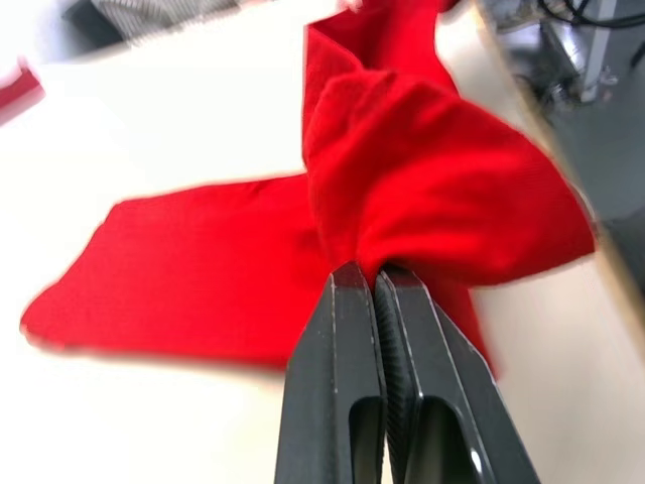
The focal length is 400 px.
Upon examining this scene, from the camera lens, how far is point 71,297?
27.0 centimetres

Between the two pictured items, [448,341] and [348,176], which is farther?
[348,176]

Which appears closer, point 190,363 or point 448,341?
point 448,341

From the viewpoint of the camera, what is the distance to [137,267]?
0.867 ft

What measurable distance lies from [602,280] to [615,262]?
1.4cm

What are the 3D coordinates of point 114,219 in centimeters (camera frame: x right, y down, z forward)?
(-17.0, -1.8, 31.9)

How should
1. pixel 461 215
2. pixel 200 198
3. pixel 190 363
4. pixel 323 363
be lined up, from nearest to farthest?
pixel 323 363, pixel 461 215, pixel 190 363, pixel 200 198

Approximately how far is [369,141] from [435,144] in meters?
0.02

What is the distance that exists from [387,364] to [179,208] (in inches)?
10.68

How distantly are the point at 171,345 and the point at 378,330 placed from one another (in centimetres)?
16.5

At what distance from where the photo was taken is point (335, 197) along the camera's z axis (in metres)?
0.11

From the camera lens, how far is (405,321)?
0.07m

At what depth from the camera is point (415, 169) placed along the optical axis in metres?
0.10

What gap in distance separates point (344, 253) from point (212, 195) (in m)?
0.21

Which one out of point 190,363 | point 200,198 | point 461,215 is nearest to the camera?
point 461,215

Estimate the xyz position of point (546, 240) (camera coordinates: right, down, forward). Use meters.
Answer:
(0.049, 0.000, 0.086)

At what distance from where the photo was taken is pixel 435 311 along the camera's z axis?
2.80 inches

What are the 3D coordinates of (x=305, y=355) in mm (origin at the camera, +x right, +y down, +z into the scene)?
(-3, 19, 65)

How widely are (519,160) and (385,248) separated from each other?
36mm

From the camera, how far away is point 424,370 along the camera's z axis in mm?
61

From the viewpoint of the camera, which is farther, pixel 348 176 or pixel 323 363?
pixel 348 176

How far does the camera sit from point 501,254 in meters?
0.09

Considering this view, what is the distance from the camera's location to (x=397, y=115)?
0.327ft
